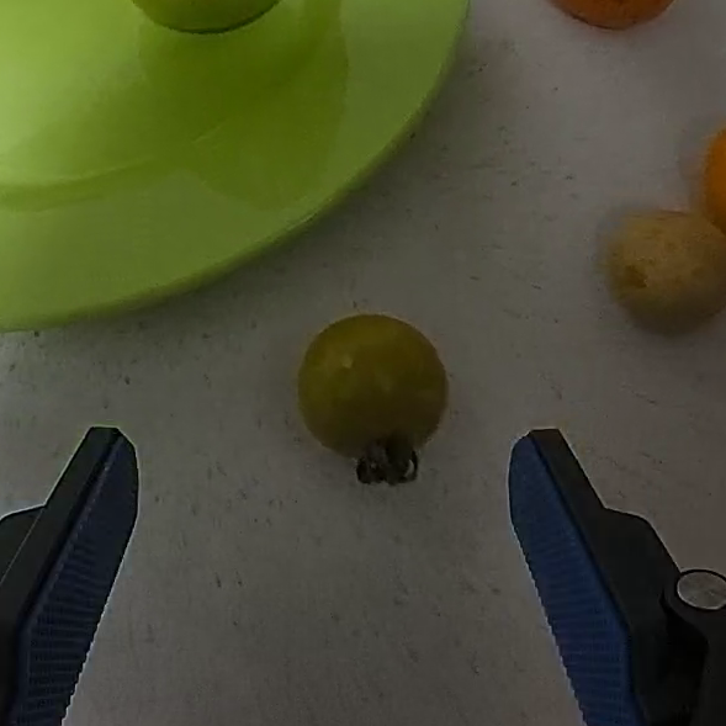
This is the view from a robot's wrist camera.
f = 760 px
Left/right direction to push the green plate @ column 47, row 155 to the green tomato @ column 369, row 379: right.
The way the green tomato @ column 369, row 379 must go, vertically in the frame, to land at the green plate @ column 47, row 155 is up.
